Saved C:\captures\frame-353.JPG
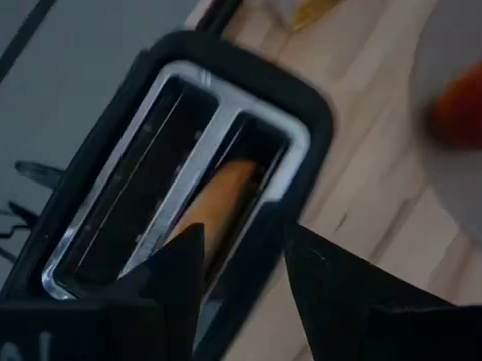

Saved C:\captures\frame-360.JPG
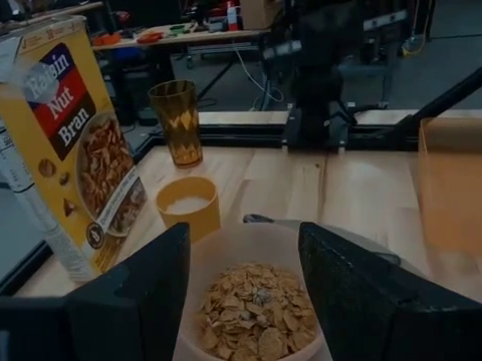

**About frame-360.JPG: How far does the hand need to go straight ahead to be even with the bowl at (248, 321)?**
6.2 inches.

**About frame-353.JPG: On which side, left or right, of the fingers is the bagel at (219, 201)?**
Left.

